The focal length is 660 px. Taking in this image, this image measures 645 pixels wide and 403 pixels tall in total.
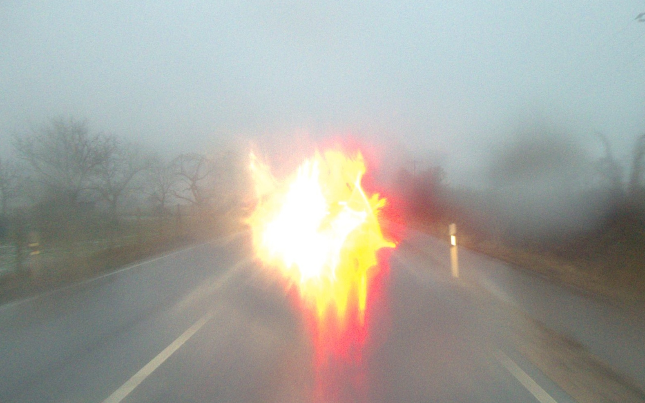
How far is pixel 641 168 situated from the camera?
1626 cm

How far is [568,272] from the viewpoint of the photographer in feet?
53.6

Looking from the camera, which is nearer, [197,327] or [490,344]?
[490,344]

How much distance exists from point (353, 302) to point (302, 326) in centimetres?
1241

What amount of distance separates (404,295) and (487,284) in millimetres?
2828

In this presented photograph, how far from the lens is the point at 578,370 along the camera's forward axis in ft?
21.0

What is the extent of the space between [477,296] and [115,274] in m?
8.34

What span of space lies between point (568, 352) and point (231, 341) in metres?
3.66

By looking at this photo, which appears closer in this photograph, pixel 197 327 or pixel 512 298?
pixel 197 327

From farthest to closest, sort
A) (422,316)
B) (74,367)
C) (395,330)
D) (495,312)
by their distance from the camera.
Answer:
(495,312)
(422,316)
(395,330)
(74,367)

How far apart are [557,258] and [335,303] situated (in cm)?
674

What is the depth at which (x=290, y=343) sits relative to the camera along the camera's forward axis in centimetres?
705

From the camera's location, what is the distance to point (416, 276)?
1385cm

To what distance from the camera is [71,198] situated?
62.3 metres

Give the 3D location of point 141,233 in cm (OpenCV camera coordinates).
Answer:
(-855, 146, 3172)

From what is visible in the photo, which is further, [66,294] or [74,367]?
[66,294]

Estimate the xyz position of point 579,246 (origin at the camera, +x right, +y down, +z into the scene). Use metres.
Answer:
(6.92, 1.16, 17.44)

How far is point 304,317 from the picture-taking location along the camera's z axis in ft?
28.9

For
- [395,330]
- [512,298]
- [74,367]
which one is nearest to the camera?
[74,367]

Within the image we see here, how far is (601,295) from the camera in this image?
12.5 metres

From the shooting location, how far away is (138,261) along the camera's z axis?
19323 millimetres

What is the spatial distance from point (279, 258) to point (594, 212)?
8563mm

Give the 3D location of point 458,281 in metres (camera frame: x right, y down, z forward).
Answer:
(2.84, 1.60, 13.59)
